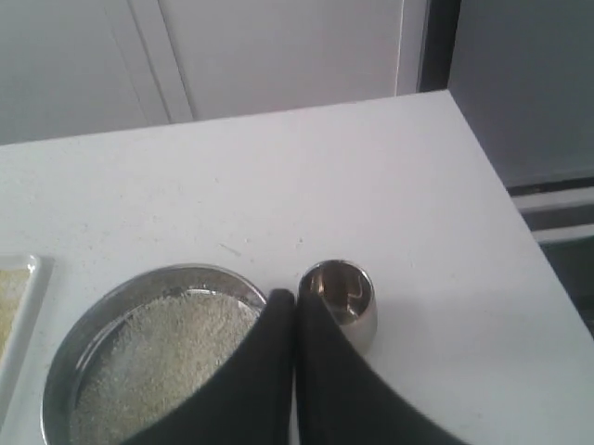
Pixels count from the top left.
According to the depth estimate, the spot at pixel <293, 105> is 884 millimeters from the camera.
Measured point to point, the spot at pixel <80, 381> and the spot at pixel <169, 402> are 92 millimeters apart.
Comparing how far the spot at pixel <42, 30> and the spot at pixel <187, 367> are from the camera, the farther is the spot at pixel <42, 30>.
